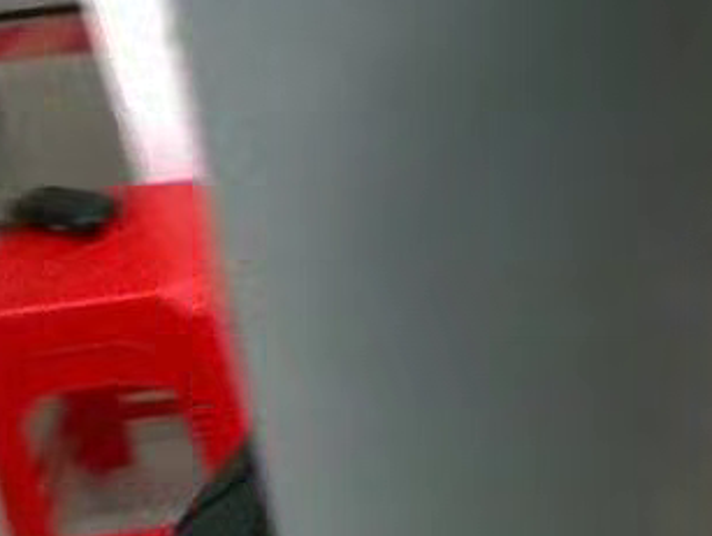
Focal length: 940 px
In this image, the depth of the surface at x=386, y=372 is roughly 5.5 centimetres.
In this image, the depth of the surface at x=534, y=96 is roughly 4.3 centimetres.
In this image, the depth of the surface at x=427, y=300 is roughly 5.0 centimetres.
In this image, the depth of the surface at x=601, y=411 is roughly 5.1 centimetres.
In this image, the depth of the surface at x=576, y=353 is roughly 4.9 centimetres.
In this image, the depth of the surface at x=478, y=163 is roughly 4.6 centimetres.
